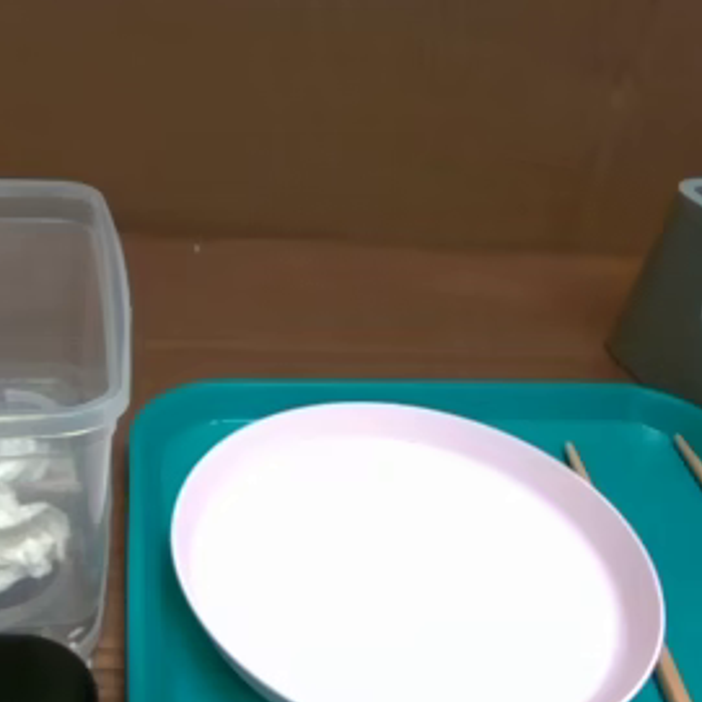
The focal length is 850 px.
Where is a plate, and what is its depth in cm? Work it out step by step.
Pixel: (418, 578)
Edge pixels: (174, 523), (659, 644)
Apparent span = √((659 − 174)² + (644 − 523)²) = 500 px
True span ≈ 18.2 cm
Depth = focal length × true span / apparent span = 850 × 18.2 / 500 = 30.9 cm
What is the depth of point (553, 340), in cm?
51.9
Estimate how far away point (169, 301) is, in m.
0.516
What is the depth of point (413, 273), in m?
0.582
